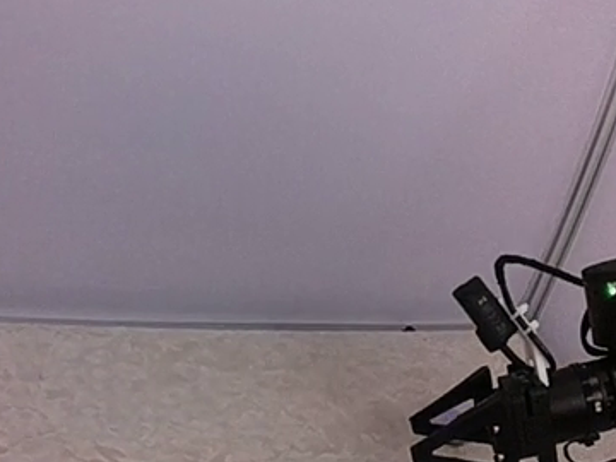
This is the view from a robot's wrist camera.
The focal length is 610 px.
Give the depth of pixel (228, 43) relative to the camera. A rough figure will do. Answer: Approximately 617 mm.
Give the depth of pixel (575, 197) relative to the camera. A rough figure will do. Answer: Approximately 920 mm.
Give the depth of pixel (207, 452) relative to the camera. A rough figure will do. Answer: Approximately 522 mm.
